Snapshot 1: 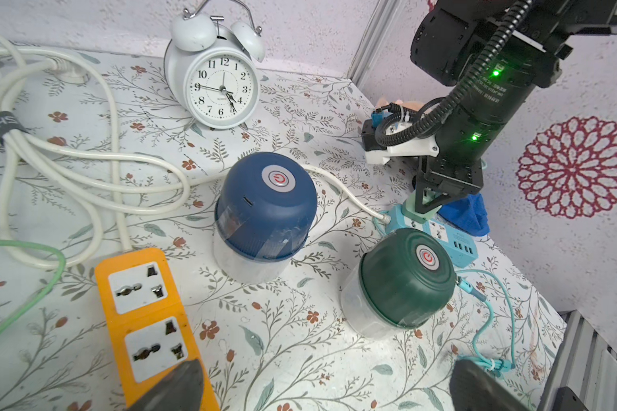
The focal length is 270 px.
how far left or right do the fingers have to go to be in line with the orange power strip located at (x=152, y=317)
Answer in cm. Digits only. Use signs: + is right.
-13.9
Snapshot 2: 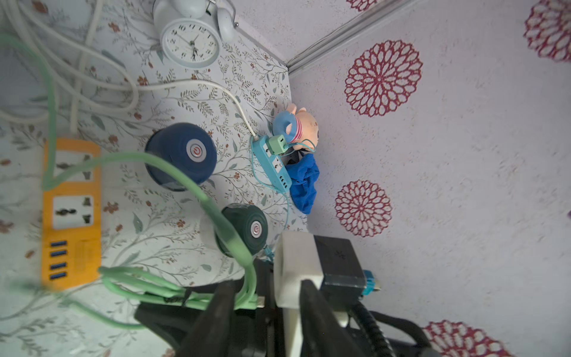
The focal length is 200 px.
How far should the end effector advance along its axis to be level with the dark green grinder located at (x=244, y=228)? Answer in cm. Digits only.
18.4
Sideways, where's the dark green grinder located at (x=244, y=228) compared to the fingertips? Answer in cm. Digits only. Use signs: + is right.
-4.3
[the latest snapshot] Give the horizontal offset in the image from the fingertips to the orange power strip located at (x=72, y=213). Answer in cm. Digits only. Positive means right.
-22.6
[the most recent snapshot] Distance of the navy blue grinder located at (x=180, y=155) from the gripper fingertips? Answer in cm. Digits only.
20.5
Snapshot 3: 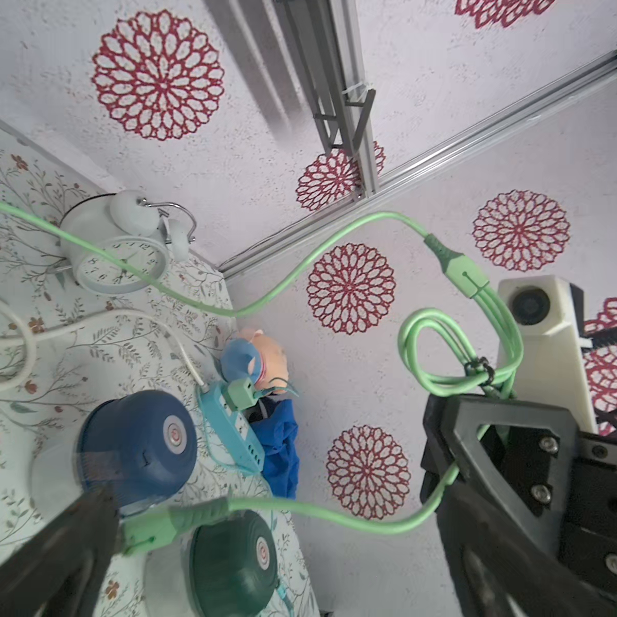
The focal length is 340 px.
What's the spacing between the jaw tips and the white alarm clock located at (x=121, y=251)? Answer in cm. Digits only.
33.1
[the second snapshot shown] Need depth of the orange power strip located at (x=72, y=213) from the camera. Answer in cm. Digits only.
22.7
